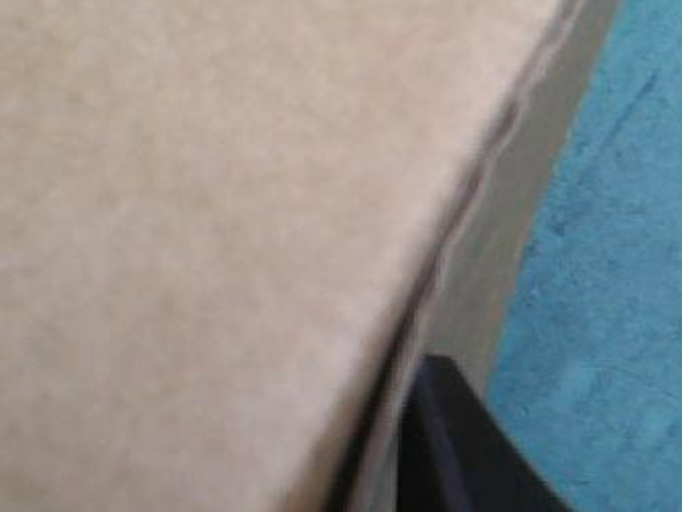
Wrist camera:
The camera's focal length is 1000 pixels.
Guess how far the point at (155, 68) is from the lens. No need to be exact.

The camera depth at the point at (155, 68) is 9 cm.

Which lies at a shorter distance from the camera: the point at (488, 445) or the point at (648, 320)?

Between the point at (488, 445) and the point at (648, 320), the one more in the foreground is the point at (488, 445).

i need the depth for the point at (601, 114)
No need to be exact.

Looking through the camera, the point at (601, 114) is about 27 cm away.

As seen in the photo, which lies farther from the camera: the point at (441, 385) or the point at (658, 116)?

Out of the point at (441, 385) and the point at (658, 116), the one further from the camera is the point at (658, 116).

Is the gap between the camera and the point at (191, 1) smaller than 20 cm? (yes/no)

yes

